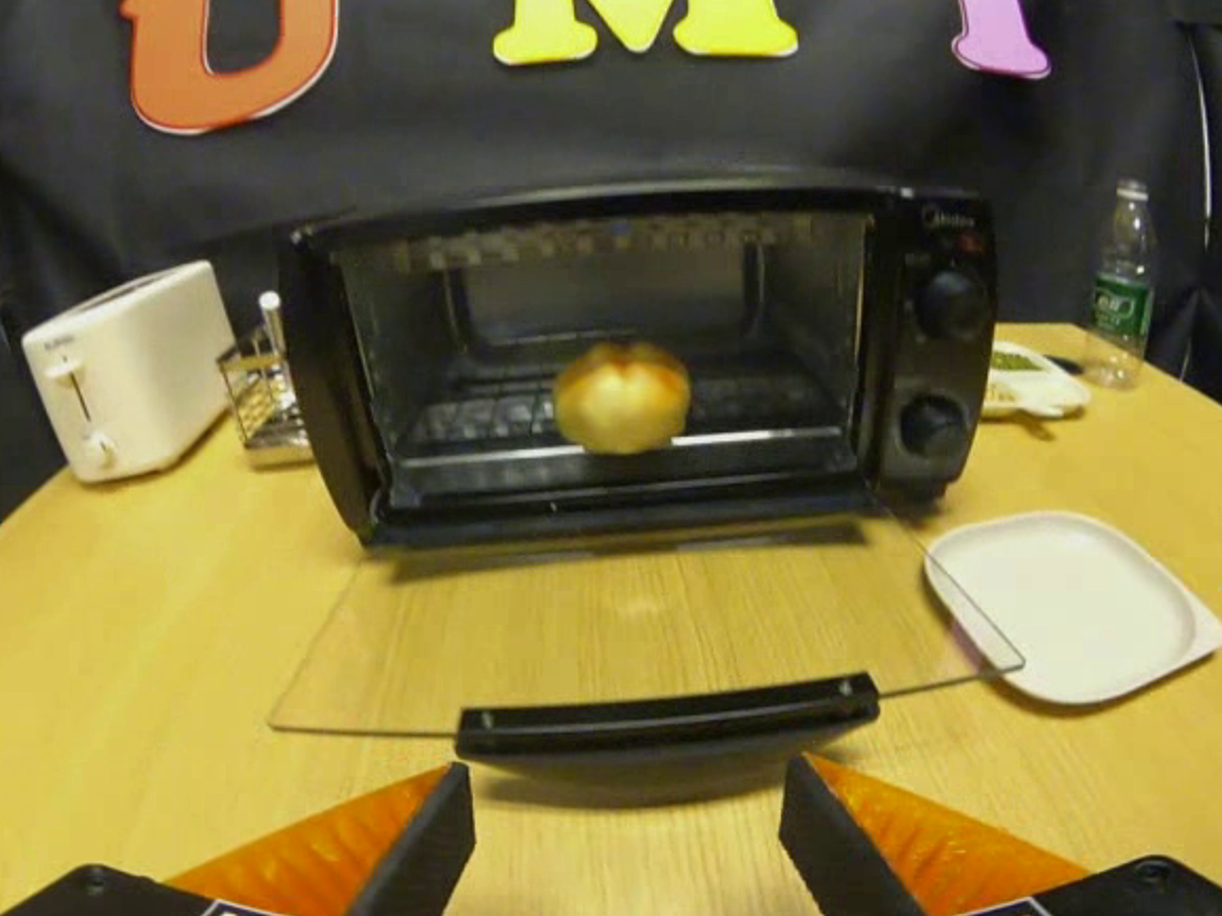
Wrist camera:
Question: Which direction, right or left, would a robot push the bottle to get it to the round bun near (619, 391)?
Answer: Left.

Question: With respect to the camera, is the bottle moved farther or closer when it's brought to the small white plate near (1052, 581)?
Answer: Closer.

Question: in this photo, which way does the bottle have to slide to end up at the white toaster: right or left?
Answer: Left.

